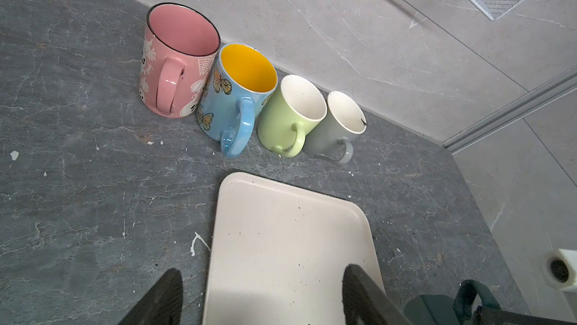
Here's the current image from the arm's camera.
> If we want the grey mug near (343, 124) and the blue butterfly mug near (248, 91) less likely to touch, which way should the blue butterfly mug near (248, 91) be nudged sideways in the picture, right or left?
left
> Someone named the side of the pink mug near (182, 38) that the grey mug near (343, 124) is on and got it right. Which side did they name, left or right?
right
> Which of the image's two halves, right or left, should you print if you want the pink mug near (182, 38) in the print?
left
